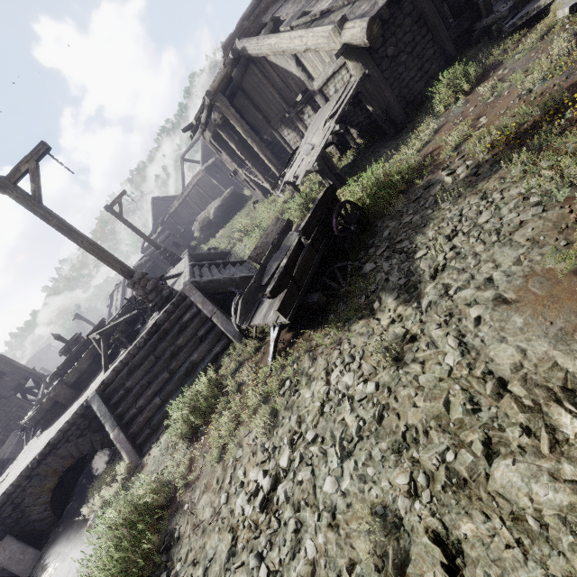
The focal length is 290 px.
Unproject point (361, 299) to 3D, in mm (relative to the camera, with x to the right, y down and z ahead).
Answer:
(1135, 176, 4512)

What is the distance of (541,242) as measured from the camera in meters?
3.00

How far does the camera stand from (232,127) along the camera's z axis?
18016 mm

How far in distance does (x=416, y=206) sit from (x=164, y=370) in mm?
6907

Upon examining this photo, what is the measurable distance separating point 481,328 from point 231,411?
4.04m

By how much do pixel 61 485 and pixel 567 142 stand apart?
13.4 metres

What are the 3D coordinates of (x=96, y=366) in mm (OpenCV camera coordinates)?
(-6890, 2804, 10375)

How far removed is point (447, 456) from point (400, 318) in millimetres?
1685

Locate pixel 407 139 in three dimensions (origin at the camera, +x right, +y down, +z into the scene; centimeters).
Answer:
(318, -398, 769)

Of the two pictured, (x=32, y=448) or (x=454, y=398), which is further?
(x=32, y=448)

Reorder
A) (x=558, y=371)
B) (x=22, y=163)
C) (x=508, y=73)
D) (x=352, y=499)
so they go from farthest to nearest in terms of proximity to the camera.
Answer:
1. (x=22, y=163)
2. (x=508, y=73)
3. (x=352, y=499)
4. (x=558, y=371)

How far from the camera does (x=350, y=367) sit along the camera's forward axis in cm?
377

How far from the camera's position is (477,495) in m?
2.08

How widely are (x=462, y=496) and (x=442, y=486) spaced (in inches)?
5.6

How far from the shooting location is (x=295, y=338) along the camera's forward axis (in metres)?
5.25

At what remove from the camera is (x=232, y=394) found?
17.9ft

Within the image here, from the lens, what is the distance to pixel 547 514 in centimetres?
179

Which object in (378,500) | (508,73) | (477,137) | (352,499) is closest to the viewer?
(378,500)

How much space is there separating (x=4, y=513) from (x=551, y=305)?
39.6 feet

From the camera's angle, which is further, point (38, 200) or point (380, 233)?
point (38, 200)

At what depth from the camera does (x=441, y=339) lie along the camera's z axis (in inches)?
122

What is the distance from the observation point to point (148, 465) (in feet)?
20.3

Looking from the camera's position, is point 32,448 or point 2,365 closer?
point 32,448
